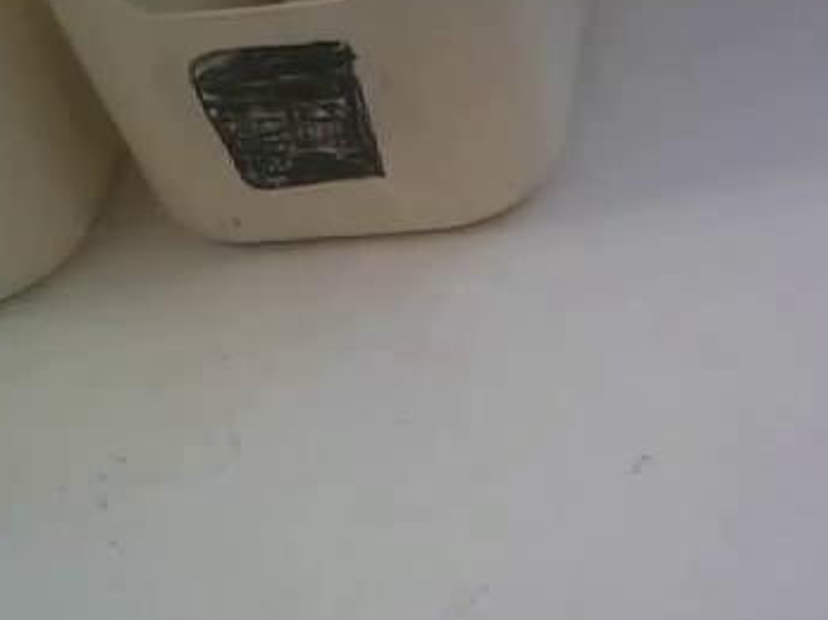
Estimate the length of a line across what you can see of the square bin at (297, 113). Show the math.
Physical span ≈ 16.5 cm
Opposite edges: (96, 85), (571, 85)
Span in pixels = 571 − 96 = 475 px
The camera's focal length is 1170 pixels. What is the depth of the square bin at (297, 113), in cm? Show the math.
Distance from the camera = focal length × physical span / span in pixels = 1170 × 16.5 / 475 = 40.6 cm
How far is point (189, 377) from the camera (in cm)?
39.7
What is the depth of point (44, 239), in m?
0.436
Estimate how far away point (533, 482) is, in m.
0.338
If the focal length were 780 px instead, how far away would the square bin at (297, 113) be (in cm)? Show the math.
Distance from the camera = focal length × physical span / span in pixels = 780 × 16.5 / 475 = 27.1 cm
